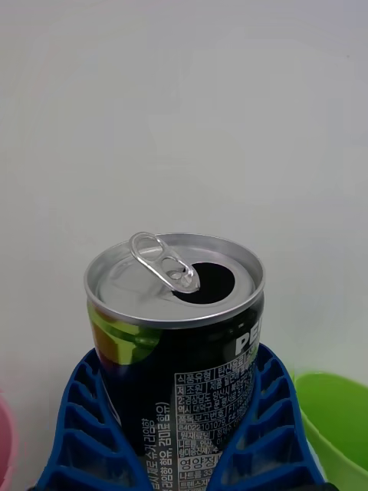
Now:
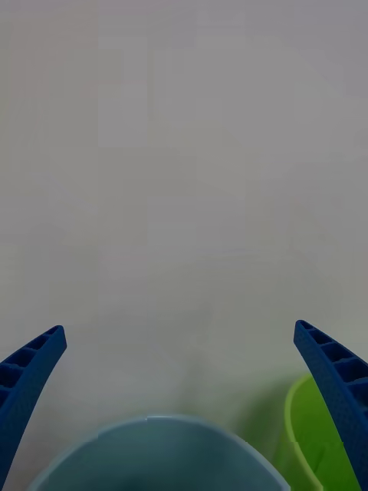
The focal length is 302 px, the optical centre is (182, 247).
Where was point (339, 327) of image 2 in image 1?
[335, 340]
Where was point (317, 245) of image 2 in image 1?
[323, 276]
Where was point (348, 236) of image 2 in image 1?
[344, 273]
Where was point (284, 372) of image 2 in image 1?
[293, 368]
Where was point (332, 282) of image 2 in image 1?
[331, 305]
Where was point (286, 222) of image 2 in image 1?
[303, 259]
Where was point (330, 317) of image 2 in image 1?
[328, 331]
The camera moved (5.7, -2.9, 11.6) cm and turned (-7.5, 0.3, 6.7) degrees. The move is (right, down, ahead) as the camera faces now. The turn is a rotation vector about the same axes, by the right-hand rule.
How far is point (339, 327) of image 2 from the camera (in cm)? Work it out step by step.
Same point in image 1: (335, 340)
Lens distortion: small
With the camera's turn undone = (335, 340) rotated by (7.5, -0.3, -6.7) degrees = (336, 280)
Parallax in y = 280 − 327 = -47 px
Pixels from centre = 280 − 247 = 33 px
Depth = (focal length × move down − pixels from centre × move ahead) / parallax = (302 × (-2.9) − 33 × 11.6) / (-47) = (-875.8 − 382.8) / (-47) = -1258.6 / (-47) = 26.8 cm
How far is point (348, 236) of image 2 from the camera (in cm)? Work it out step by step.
Same point in image 1: (344, 273)
Lens distortion: small
With the camera's turn undone = (344, 273) rotated by (7.5, -0.3, -6.7) degrees = (342, 215)
Parallax in y = 215 − 236 = -21 px
Pixels from centre = 215 − 247 = -32 px
Depth = (focal length × move down − pixels from centre × move ahead) / parallax = (302 × (-2.9) − (-32) × 11.6) / (-21) = (-875.8 − (-371.2)) / (-21) = -504.6 / (-21) = 24.0 cm
